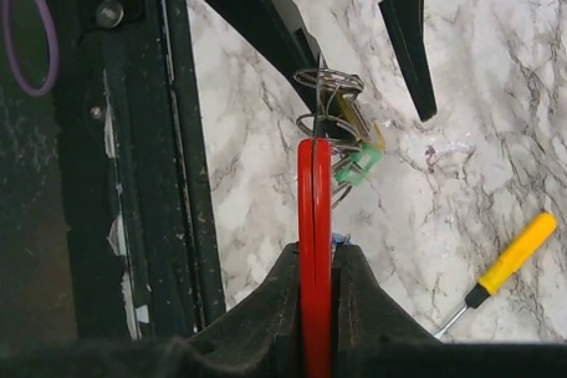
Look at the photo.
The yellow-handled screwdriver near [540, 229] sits 297 mm from the gripper's fingertips.
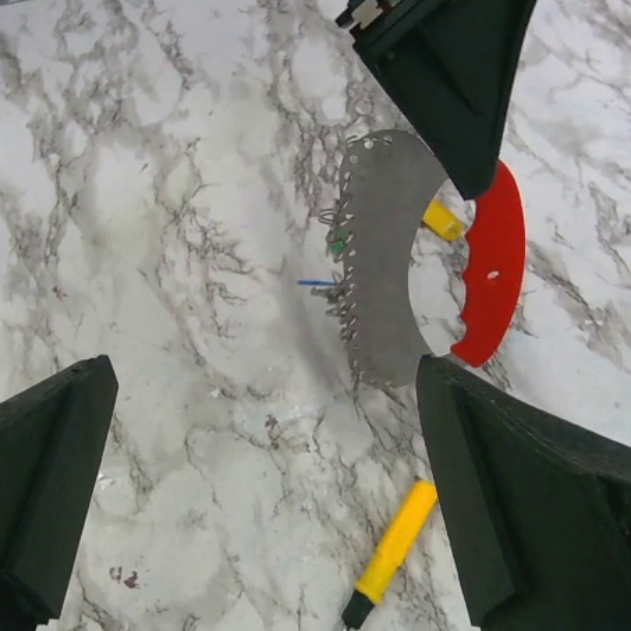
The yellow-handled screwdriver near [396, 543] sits 247 mm from the gripper's fingertips.
